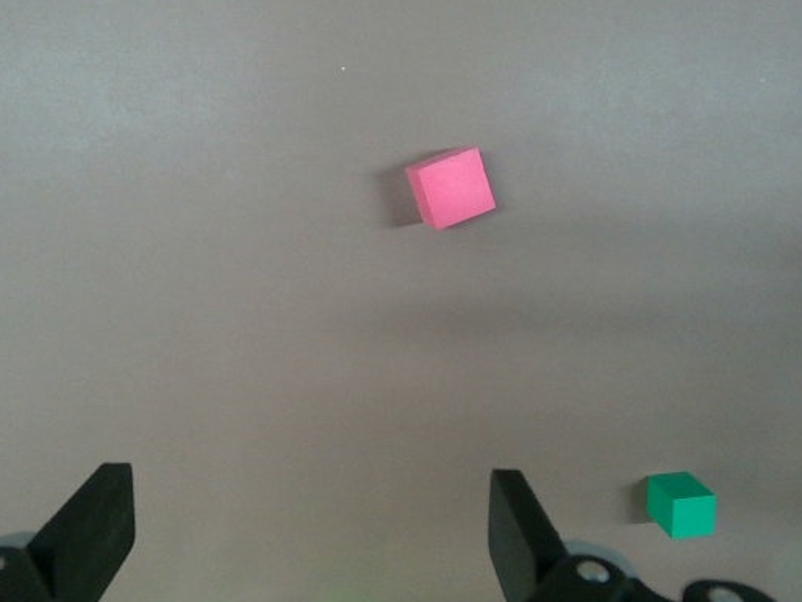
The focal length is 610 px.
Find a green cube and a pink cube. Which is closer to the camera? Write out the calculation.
Green cube: pixel (680, 502), depth ≈ 66.3 cm
Pink cube: pixel (451, 188), depth ≈ 55.7 cm
Comparison: 55.7 < 66.3
Closer to the camera: pink cube
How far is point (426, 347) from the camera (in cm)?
65.1
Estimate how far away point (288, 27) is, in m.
0.57
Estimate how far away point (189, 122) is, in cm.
58.2
